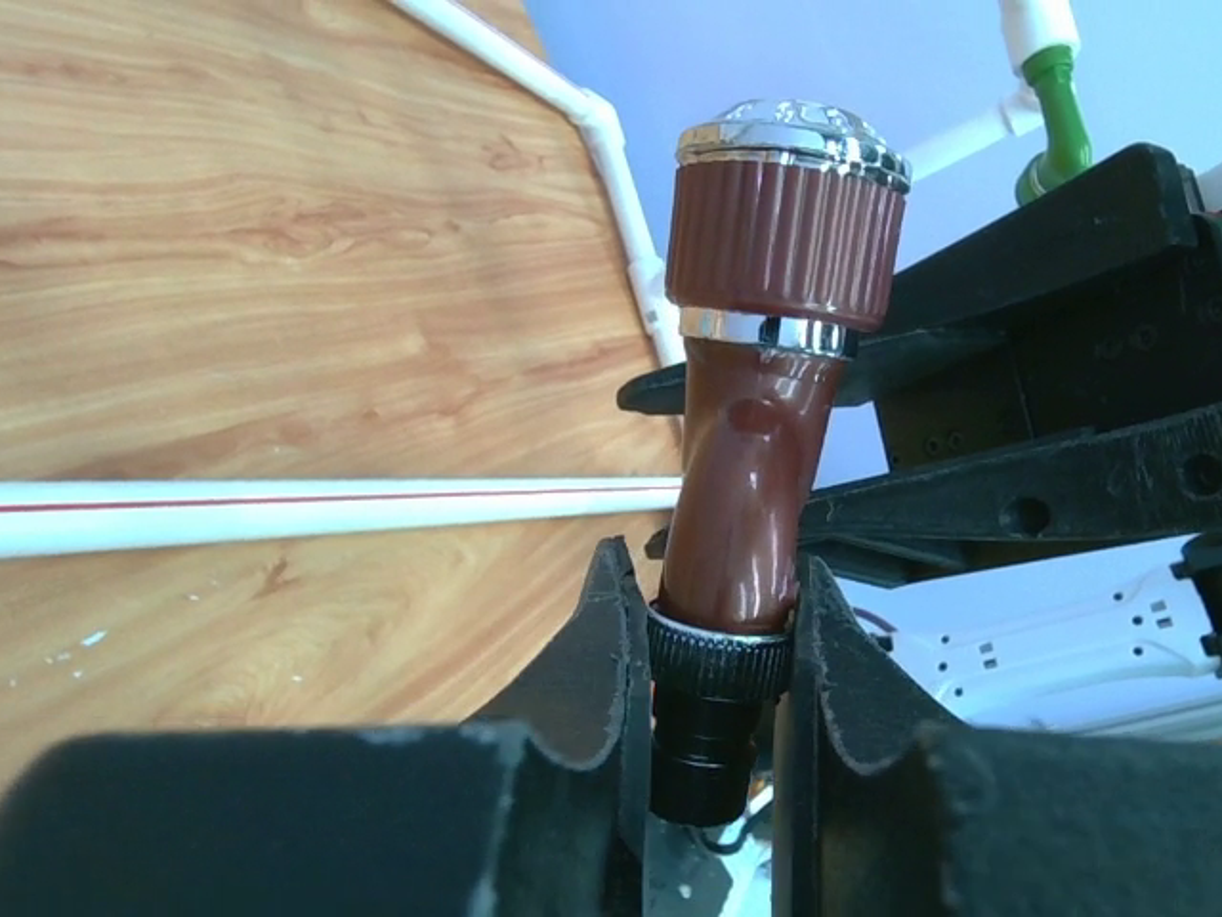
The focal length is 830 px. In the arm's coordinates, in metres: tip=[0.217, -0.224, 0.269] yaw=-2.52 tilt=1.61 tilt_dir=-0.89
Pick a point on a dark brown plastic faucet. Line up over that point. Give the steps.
Dark brown plastic faucet: at (793, 180)
Spot straight below the gripper: (25, 838)
Offset right in the image: about -0.048 m, after correcting for the viewing angle (in raw pixels, the point is right of the landing spot)
Offset up in the image: about 0.019 m
Image right, in the arm's axes = (cos(yaw), sin(yaw)) = (cos(-2.52), sin(-2.52)) = (-0.813, -0.582)
Image up, in the arm's axes = (-sin(yaw), cos(yaw)) = (0.582, -0.813)
Move = offset right * image right + offset up * image up = -0.048 * (-0.813, -0.582) + 0.019 * (0.582, -0.813) = (0.050, 0.012) m
Target = tip + move = (0.217, -0.224) + (0.050, 0.012) = (0.267, -0.212) m
Length of the move = sqrt(0.050^2 + 0.012^2) = 0.051 m
Lined up to begin with (within 0.02 m)? 0.051 >= 0.02, so no
